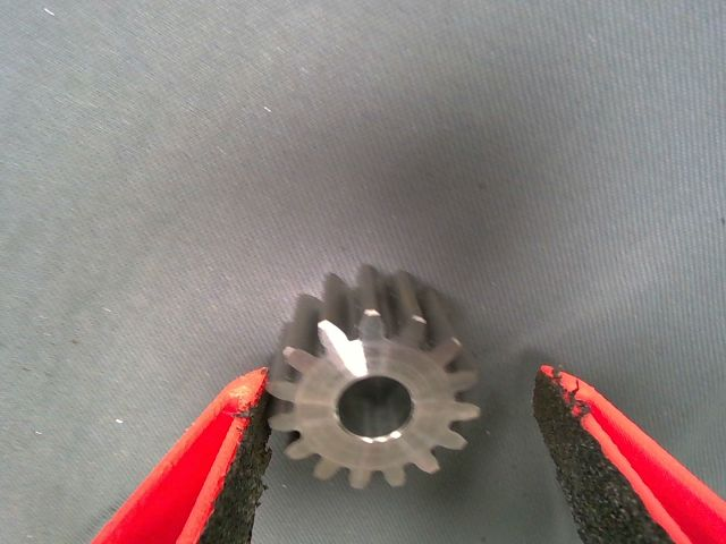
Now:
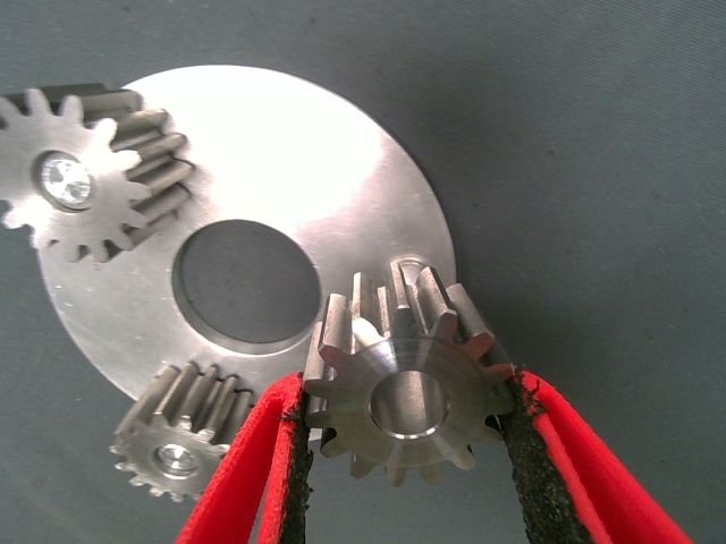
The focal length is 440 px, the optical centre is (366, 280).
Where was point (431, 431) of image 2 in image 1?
moved
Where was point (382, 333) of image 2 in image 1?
moved
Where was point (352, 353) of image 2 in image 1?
moved
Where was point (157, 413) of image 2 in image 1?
out of view
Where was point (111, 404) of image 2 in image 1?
out of view
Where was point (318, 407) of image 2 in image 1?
on the gripper
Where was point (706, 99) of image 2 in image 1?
out of view
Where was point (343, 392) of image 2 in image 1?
moved
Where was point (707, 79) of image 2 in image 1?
out of view
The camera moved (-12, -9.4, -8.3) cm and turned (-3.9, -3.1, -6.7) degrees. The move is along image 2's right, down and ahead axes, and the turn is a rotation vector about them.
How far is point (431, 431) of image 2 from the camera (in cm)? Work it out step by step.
Same point in image 1: it moved, so can't triangulate
Estimated depth ≈ 8.7 cm
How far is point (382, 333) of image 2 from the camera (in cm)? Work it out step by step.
Same point in image 1: it moved, so can't triangulate
Estimated depth ≈ 8.2 cm
